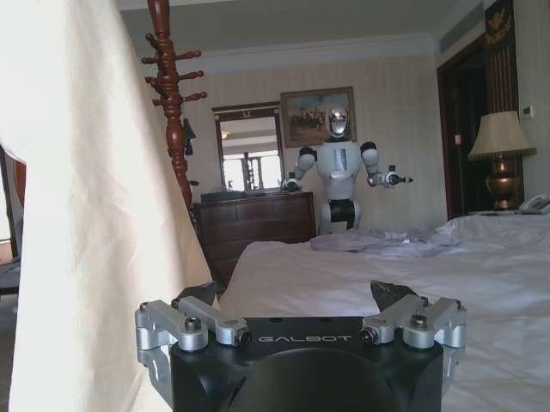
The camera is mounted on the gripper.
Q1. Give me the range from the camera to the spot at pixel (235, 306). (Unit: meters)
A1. Its depth is about 0.844 meters.

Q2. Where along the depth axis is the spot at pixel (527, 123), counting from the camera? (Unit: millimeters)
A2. The spot at pixel (527, 123) sits about 2527 millimeters away.

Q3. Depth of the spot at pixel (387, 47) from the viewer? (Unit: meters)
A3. That's 3.734 meters.

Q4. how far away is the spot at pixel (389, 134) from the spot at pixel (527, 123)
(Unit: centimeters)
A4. The distance is about 141.7 centimeters.

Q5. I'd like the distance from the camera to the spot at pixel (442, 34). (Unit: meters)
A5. It's roughly 3.537 meters from the lens.

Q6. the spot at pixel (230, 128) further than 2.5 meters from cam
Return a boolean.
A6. True

